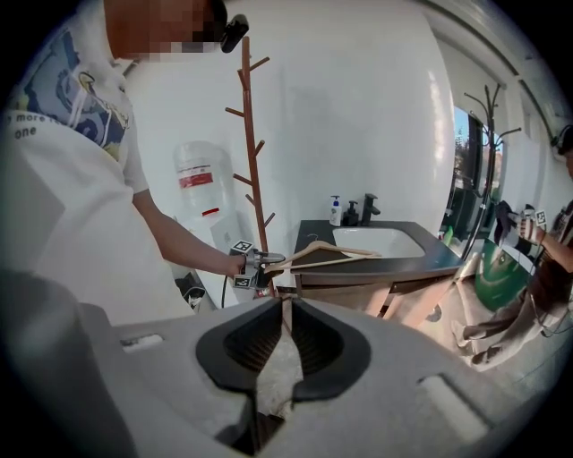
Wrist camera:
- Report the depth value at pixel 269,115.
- Pixel 269,115 has a depth from the camera of 0.627 metres.
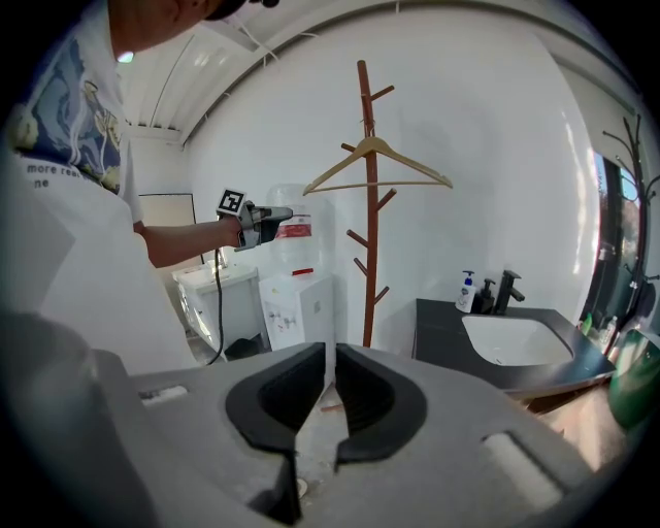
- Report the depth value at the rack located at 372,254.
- The rack located at 372,254 has a depth from the camera of 0.474 metres.
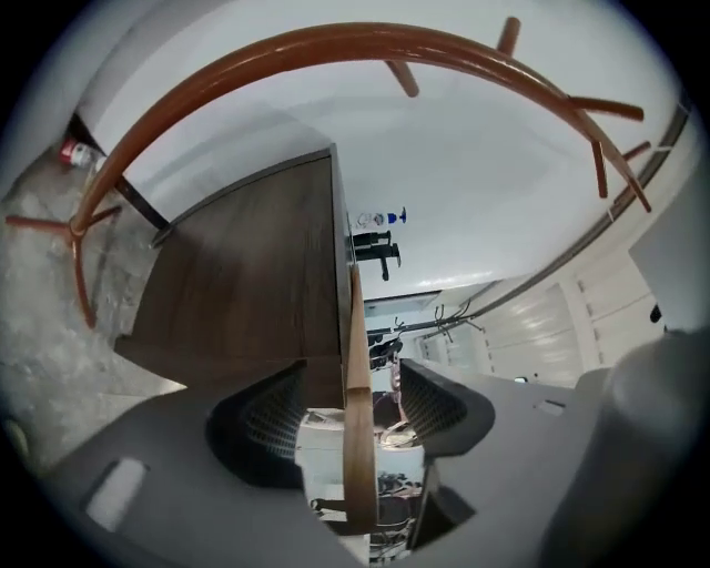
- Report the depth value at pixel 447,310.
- Pixel 447,310 has a depth from the camera of 2.743 metres.
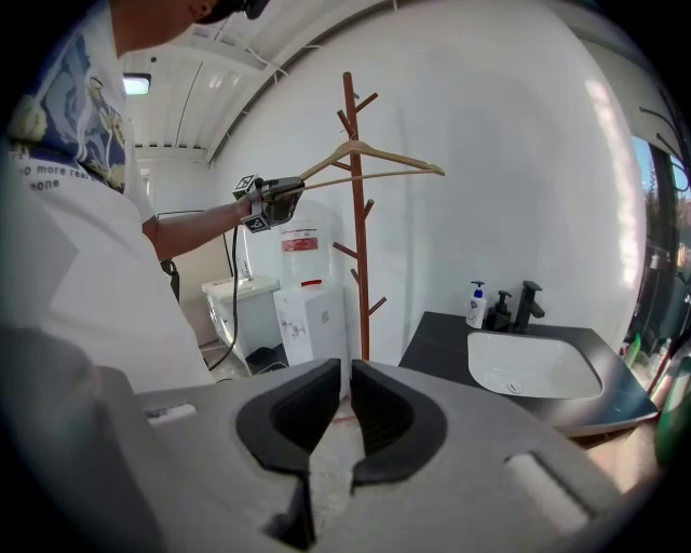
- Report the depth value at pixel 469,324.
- Pixel 469,324 has a depth from the camera of 0.509 metres.
